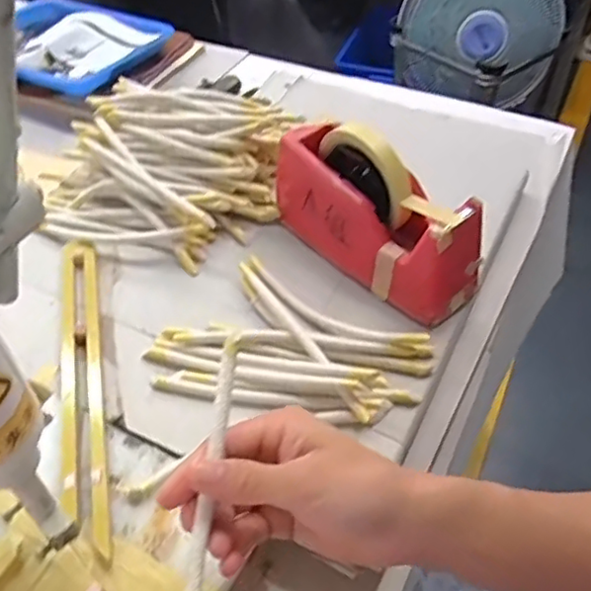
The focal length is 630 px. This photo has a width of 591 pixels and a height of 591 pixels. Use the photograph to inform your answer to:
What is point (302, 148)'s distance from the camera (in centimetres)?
55.1

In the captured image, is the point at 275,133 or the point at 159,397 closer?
the point at 159,397

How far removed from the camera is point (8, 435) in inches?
11.63

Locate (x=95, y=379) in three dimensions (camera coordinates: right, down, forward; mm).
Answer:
(-158, 67, 498)

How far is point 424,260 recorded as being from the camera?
19.85 inches

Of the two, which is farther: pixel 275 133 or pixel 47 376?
pixel 275 133

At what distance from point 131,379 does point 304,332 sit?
0.144 m

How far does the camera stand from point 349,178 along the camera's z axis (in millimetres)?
535

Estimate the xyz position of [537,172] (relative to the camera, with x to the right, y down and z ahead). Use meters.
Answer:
(0.284, -0.145, 0.740)

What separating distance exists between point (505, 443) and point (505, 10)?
1241 millimetres

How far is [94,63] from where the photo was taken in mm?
884

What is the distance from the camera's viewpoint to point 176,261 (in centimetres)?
58.9

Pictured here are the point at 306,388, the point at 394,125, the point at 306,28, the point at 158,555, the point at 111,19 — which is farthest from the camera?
the point at 306,28

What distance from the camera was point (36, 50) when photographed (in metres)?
0.874

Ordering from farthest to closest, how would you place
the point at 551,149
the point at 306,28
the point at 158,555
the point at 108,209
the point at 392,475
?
the point at 306,28 > the point at 551,149 > the point at 108,209 > the point at 158,555 > the point at 392,475

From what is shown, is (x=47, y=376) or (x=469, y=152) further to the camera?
(x=469, y=152)

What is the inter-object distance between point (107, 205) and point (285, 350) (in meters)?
0.270

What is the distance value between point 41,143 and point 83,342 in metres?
0.401

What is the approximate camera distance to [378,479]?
1.102ft

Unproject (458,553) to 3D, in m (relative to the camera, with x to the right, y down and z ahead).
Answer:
(0.090, 0.143, 0.349)

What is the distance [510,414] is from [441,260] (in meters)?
1.561

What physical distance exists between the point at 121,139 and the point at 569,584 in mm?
544

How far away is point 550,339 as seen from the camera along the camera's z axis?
1.803 metres
